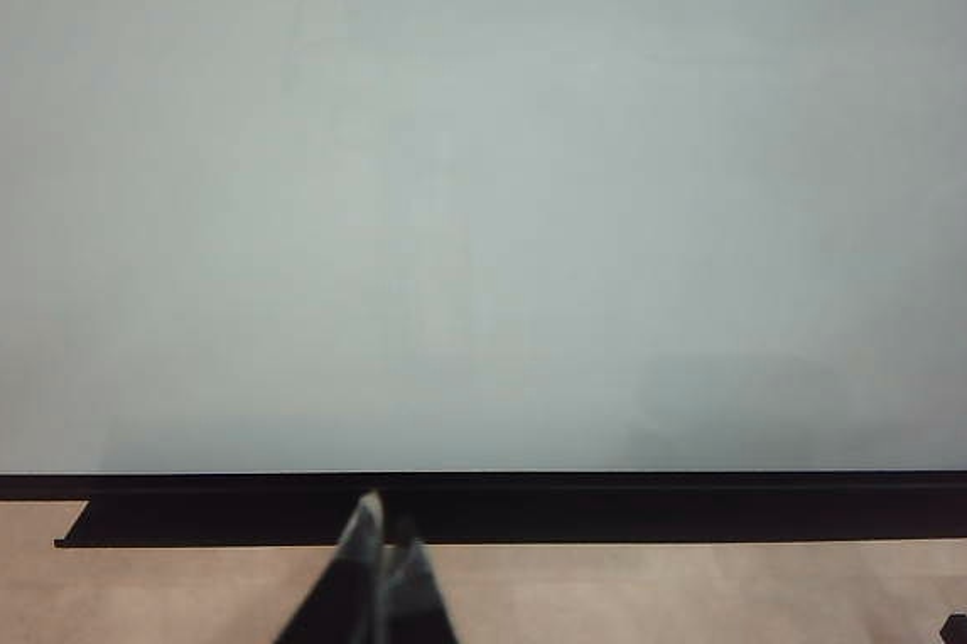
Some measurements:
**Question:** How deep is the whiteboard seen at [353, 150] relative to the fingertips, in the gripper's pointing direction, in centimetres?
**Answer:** 41.8 centimetres.

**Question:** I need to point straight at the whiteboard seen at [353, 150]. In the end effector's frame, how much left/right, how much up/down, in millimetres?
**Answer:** Left 65 millimetres, then down 118 millimetres.

